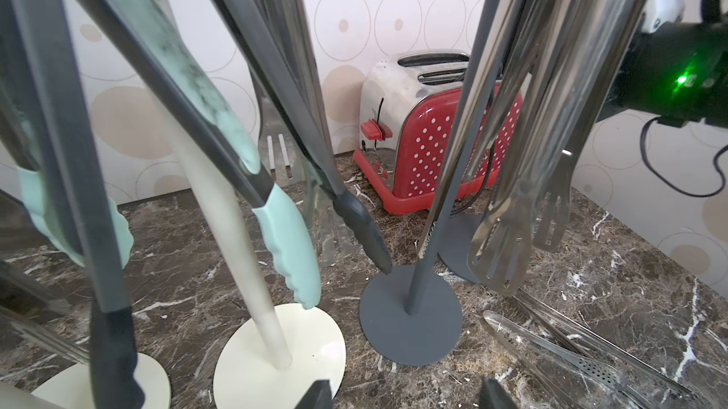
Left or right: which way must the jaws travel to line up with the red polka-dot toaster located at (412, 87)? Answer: Hmm, right.
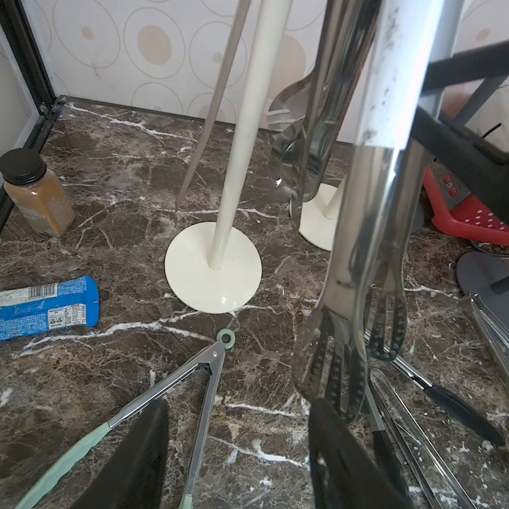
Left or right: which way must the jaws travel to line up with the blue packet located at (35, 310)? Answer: Hmm, left.
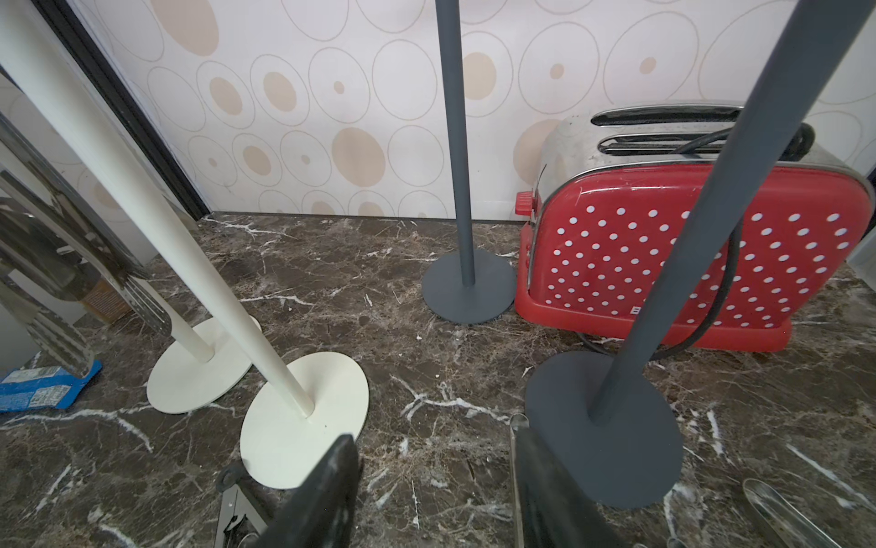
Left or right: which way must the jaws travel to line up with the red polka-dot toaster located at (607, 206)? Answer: Hmm, right.
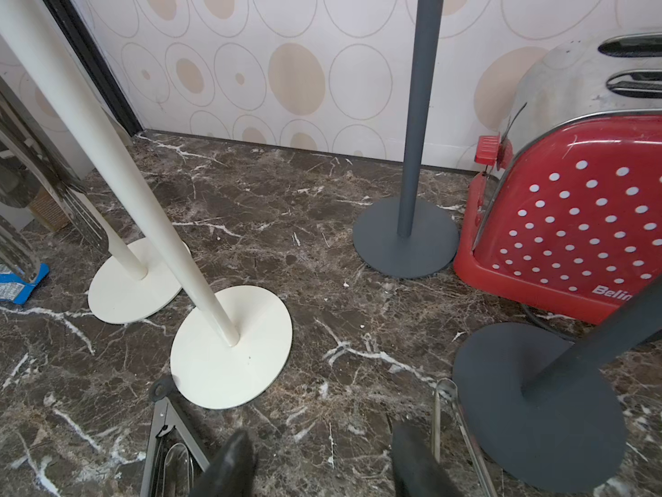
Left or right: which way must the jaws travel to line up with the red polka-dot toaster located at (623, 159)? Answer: Hmm, right.
